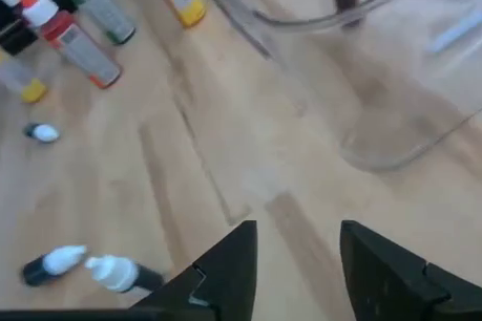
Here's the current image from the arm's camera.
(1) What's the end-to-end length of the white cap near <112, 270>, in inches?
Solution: 1.1
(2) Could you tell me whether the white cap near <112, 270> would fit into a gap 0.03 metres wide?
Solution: Yes
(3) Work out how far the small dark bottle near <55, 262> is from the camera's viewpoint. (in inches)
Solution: 9.5
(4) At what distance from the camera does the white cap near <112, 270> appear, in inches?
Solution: 7.2
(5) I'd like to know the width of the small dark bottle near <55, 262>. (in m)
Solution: 0.018
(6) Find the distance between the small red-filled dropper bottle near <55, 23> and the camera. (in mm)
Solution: 322
